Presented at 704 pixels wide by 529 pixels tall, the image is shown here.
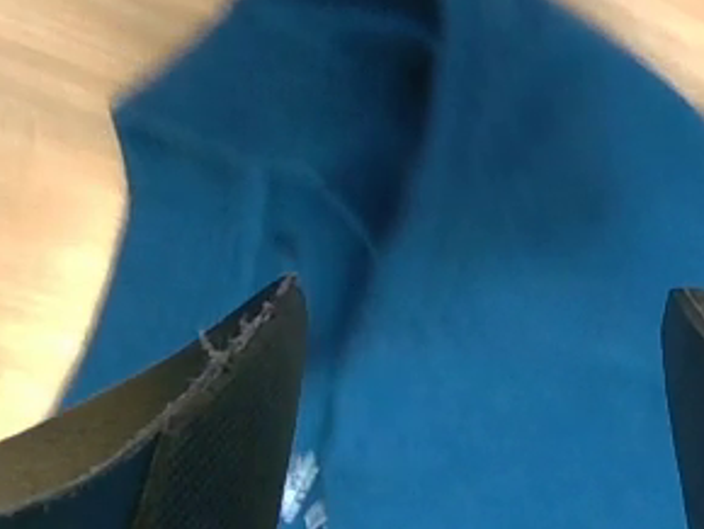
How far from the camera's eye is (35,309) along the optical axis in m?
0.185

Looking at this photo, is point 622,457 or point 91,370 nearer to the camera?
point 91,370

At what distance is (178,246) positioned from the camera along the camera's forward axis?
7.06 inches

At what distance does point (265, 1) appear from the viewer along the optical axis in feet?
0.530

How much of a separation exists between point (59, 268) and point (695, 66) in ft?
0.412

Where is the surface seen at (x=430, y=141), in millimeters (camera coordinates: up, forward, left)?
(22, 168, -14)

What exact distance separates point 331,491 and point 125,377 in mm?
51

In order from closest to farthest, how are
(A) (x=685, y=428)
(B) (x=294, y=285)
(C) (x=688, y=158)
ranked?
(A) (x=685, y=428) → (B) (x=294, y=285) → (C) (x=688, y=158)

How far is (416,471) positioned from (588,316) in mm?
51

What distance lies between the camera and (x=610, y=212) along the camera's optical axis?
0.179m

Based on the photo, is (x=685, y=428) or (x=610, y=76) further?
(x=610, y=76)

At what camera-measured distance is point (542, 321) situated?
0.192 m

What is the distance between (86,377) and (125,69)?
0.199 ft

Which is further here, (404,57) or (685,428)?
(404,57)

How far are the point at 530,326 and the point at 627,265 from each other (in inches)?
0.91

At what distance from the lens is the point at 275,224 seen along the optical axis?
0.587 feet

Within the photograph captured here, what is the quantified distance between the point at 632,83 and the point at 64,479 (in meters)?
0.127

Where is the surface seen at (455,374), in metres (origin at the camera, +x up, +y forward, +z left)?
(-0.022, 0.197, -0.021)

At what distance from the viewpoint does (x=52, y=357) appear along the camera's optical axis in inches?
7.49

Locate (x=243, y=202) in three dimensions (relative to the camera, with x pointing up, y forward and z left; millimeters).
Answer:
(11, 175, 19)

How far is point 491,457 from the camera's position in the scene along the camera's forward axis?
0.211 m

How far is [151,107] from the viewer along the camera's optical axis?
0.548ft

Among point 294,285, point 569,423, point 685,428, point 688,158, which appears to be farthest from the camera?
point 569,423
